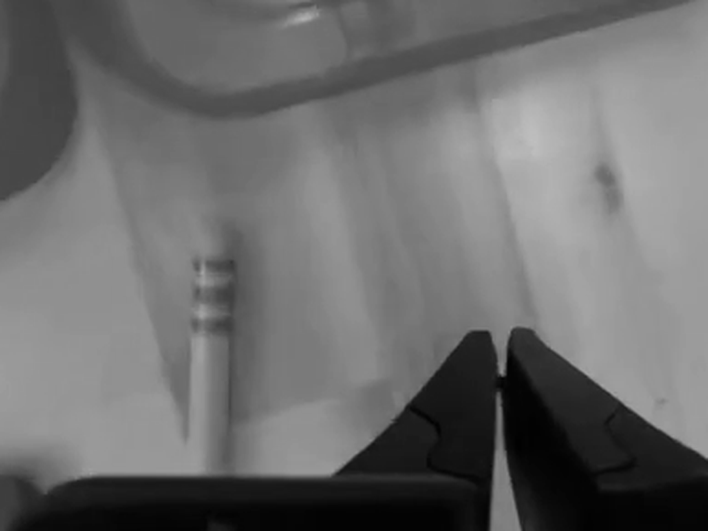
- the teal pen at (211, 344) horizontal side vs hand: left
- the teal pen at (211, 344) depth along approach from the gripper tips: 0.8 centimetres
